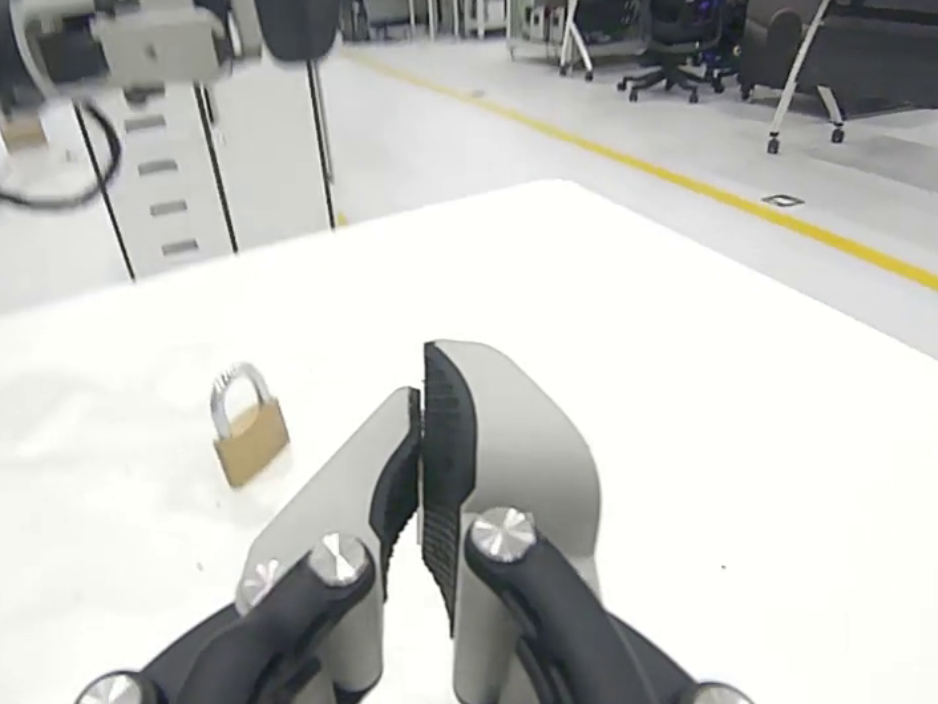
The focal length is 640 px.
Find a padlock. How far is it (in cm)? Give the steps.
Position in the image: (249, 439)
Edge pixels: (217, 433), (280, 409)
Size in pixels = sqrt((280 - 217)^2 + (433 - 409)^2) = 67 px
Real size: about 3.9 cm
Distance = focal length * real size / size in pixels = 640 * 3.9 / 67 = 37.3 cm
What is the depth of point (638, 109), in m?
3.83
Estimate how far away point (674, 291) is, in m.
0.47
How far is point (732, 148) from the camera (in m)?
3.05
